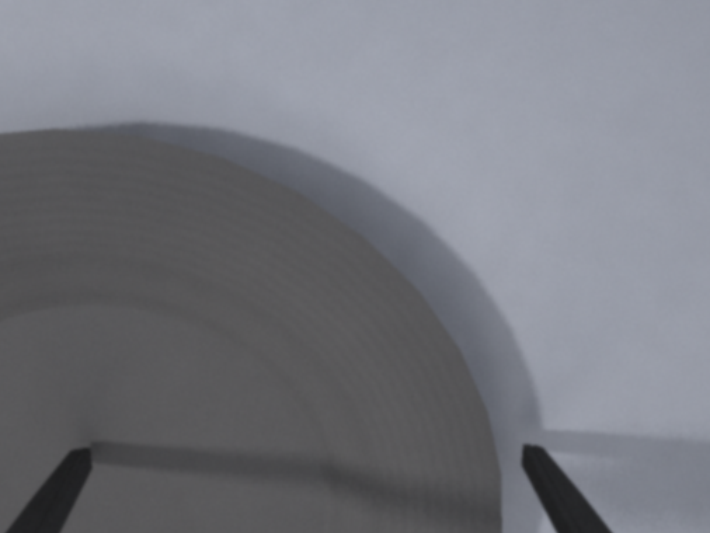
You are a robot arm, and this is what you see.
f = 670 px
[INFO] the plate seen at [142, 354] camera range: 16 cm.
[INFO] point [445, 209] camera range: 16 cm.
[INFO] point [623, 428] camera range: 18 cm.
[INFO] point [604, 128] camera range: 15 cm.
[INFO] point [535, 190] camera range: 16 cm.
